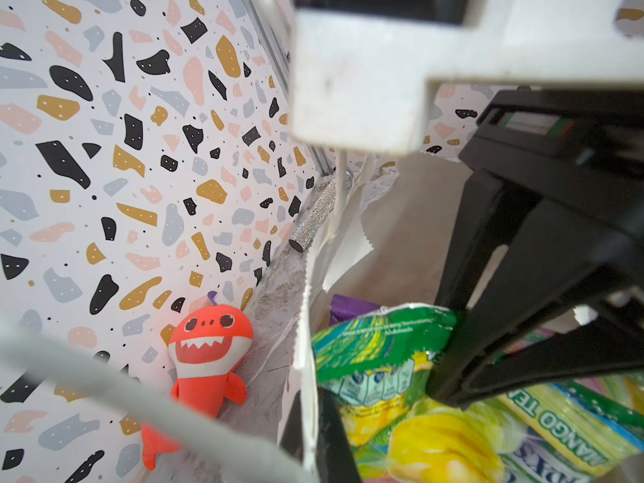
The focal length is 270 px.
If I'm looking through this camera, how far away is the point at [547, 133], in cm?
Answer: It's 8.1cm away.
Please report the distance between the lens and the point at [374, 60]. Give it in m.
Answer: 0.048m from the camera.
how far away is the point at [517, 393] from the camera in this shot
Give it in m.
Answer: About 0.106m.
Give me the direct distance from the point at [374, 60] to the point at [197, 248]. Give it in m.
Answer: Estimated: 0.496m.
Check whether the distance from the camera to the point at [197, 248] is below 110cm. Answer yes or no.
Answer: Yes
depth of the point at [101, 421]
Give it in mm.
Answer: Around 355mm.
